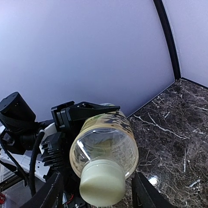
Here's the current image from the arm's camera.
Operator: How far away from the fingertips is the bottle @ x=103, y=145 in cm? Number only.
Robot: 3.2
